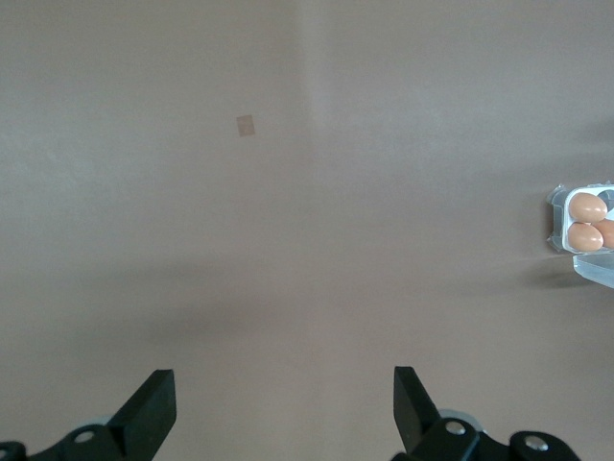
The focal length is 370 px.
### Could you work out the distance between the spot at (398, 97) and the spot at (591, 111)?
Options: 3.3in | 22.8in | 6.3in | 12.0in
12.0in

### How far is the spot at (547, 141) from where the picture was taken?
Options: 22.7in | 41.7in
22.7in

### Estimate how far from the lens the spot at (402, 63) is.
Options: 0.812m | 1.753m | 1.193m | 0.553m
0.553m

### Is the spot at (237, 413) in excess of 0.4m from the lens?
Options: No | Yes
Yes

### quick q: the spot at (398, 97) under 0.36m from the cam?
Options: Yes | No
No

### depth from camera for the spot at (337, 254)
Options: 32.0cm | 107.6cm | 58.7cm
58.7cm

